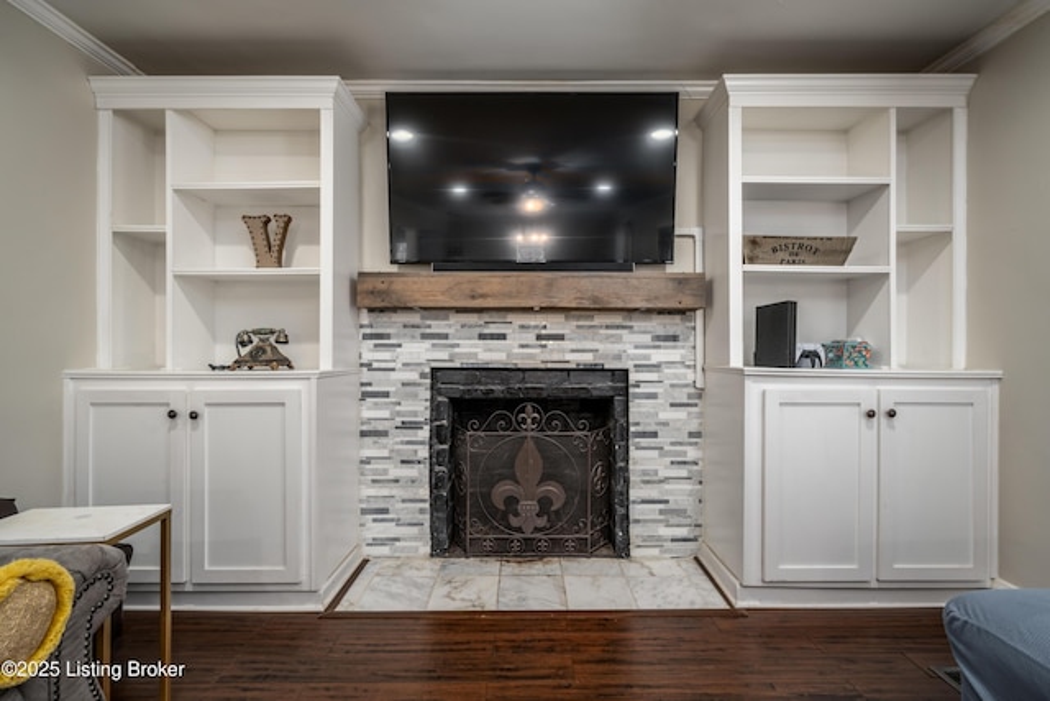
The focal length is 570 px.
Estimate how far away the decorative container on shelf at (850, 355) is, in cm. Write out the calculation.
Edge pixels: (824, 353), (871, 354)
Actual span across the line of sight ~ 20.9 cm
Span in pixels = sqrt((871 - 824)**2 + (354 - 353)**2) = 47 px
Depth = focal length * actual span / span in pixels = 570 * 20.9 / 47 = 253.5 cm
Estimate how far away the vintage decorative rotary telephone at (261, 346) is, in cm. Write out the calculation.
Edge pixels: (230, 365), (293, 365)
Actual span across the line of sight ~ 28.0 cm
Span in pixels = 293 - 230 = 63 px
Depth = focal length * actual span / span in pixels = 570 * 28.0 / 63 = 253.3 cm
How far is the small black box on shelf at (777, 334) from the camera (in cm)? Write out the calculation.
Edge pixels: (777, 302), (775, 367)
Actual span across the line of sight ~ 27.9 cm
Span in pixels = sqrt((777 - 775)**2 + (367 - 302)**2) = 65 px
Depth = focal length * actual span / span in pixels = 570 * 27.9 / 65 = 244.7 cm
